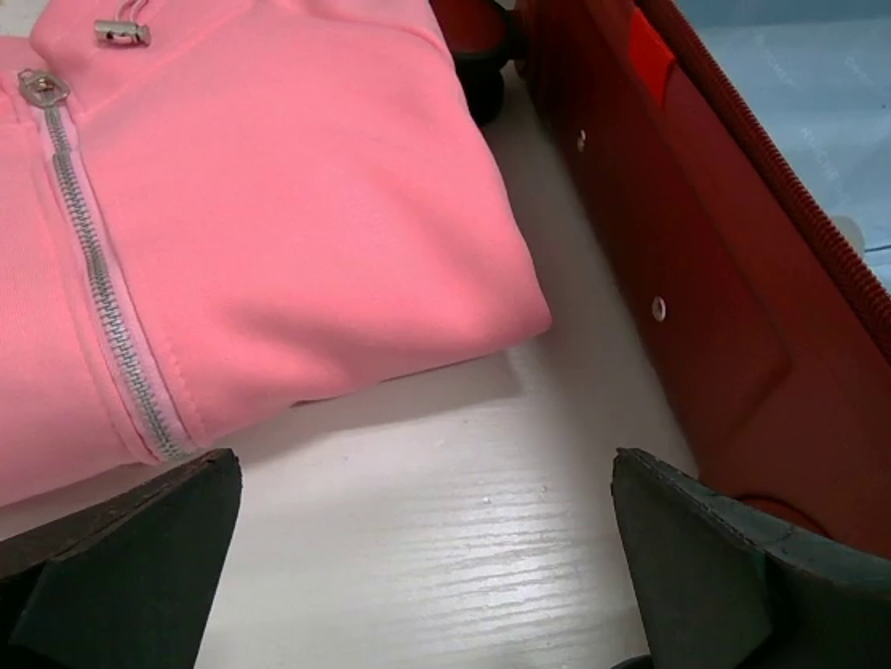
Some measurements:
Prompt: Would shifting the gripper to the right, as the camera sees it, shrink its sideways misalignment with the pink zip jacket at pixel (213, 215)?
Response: no

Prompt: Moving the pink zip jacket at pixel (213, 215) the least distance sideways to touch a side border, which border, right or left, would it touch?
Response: left

